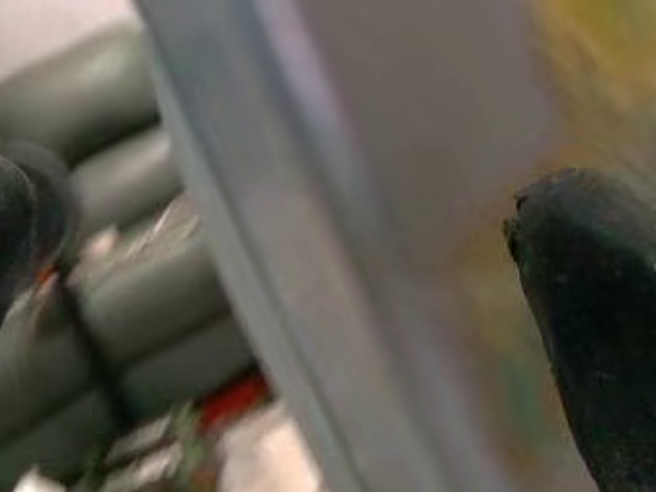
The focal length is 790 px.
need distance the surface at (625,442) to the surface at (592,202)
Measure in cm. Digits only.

2.5

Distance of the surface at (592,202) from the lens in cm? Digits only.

9.1

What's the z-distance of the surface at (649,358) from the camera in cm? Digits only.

7.7

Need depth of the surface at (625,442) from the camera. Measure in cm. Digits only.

8.5

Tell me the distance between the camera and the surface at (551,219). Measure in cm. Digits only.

9.4

